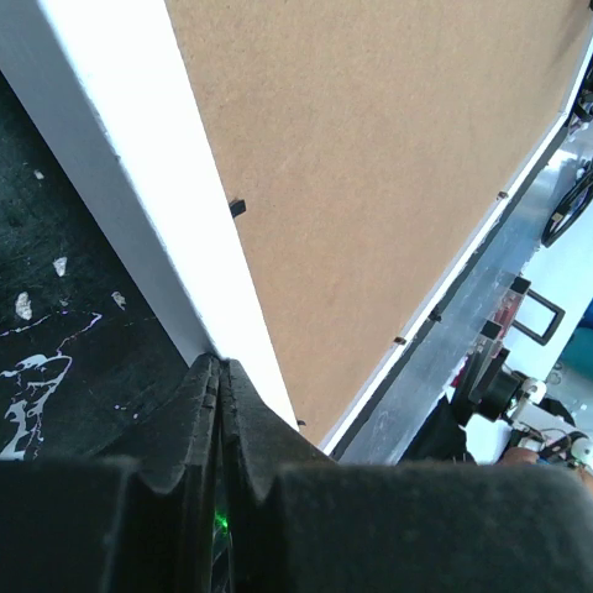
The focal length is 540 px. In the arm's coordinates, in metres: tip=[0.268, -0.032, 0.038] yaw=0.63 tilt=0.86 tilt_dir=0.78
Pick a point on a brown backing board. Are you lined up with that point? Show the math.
Brown backing board: at (379, 104)
Where the gripper would land if lowered straight down: (162, 327)
Gap right in the image ≈ 0.081 m
Gap up in the image ≈ 0.048 m
Image right, in the arm's axes = (cos(yaw), sin(yaw)) = (cos(0.63), sin(0.63)) = (0.808, 0.589)
Image up, in the arm's axes = (-sin(yaw), cos(yaw)) = (-0.589, 0.808)
Move = gap right * image right + gap up * image up = 0.081 * (0.808, 0.589) + 0.048 * (-0.589, 0.808) = (0.037, 0.086) m
Goal = tip + move = (0.268, -0.032) + (0.037, 0.086) = (0.305, 0.054) m
Length of the move = sqrt(0.037^2 + 0.086^2) = 0.094 m
Lined up (within 0.02 m)? 0.094 >= 0.02, so no
